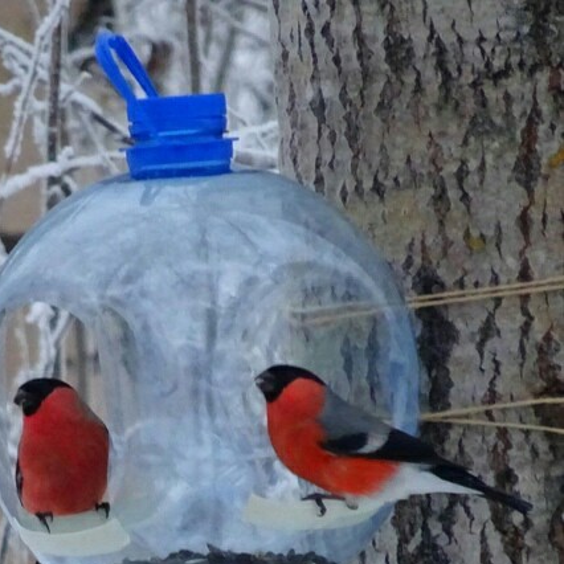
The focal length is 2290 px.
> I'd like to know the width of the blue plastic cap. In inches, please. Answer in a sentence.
The width of the blue plastic cap is 2.3 in.
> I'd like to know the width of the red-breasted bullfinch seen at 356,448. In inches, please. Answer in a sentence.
The width of the red-breasted bullfinch seen at 356,448 is 2.0 in.
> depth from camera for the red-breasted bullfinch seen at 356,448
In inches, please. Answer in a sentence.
The distance from the camera to the red-breasted bullfinch seen at 356,448 is 43.6 in.
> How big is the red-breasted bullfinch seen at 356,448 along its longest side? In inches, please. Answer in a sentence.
Physically, the red-breasted bullfinch seen at 356,448 is about 5.7 in in length.
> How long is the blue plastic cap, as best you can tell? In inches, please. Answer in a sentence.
The length of the blue plastic cap is about 3.5 in.
